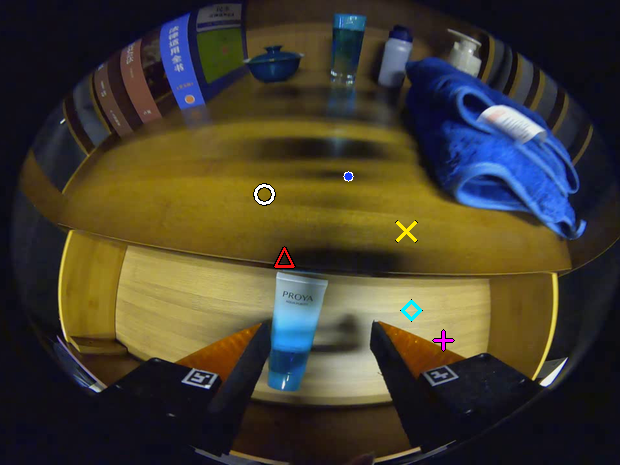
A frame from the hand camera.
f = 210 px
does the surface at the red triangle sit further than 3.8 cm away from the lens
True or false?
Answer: true
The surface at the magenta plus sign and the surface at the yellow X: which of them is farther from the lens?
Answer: the surface at the magenta plus sign
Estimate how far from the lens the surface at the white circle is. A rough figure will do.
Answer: 10 cm
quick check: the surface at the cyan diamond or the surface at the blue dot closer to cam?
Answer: the surface at the blue dot
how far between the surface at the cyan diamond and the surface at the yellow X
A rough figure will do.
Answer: 12 cm
